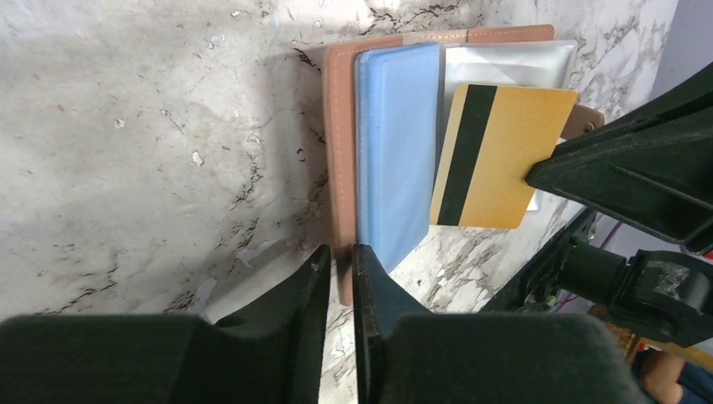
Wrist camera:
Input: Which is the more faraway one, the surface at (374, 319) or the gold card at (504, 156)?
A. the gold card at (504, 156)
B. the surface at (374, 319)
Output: A
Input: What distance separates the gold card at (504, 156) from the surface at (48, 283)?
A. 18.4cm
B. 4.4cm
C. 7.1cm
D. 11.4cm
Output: A
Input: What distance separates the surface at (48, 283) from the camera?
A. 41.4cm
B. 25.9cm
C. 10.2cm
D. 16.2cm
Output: C
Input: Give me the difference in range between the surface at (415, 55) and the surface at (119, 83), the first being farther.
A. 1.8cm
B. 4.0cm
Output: B
